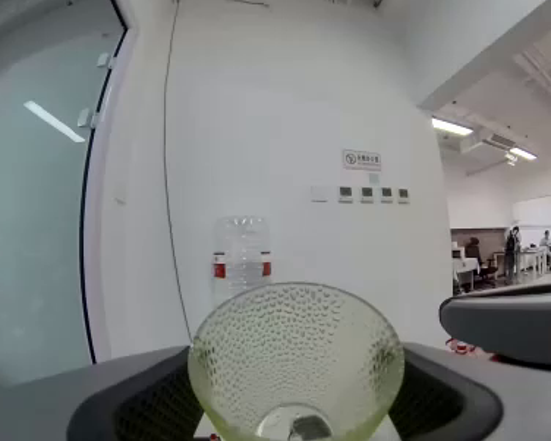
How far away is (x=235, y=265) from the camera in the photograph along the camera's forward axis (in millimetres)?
859

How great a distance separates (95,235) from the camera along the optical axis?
797 mm

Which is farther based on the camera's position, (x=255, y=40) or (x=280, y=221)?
(x=255, y=40)

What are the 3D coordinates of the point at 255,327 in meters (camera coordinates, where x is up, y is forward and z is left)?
(-0.052, 0.100, 0.010)

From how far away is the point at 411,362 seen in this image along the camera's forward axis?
6.4 centimetres

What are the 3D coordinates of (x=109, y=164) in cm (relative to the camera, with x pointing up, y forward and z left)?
(26.2, 89.2, 76.6)

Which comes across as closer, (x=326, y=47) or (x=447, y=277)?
(x=447, y=277)

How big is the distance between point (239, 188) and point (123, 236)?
0.63m

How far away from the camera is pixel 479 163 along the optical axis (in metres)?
4.01

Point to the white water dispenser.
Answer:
(245, 284)

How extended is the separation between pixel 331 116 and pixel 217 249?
3.436ft

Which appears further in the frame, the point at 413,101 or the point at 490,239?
the point at 490,239

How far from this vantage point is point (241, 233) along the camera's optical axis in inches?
35.03

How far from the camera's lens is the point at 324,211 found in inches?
47.07

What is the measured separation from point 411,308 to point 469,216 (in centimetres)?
455.2

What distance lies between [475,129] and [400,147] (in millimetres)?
3803

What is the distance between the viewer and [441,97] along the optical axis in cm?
127.8

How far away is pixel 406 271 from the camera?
121.5cm

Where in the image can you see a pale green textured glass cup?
(293, 375)
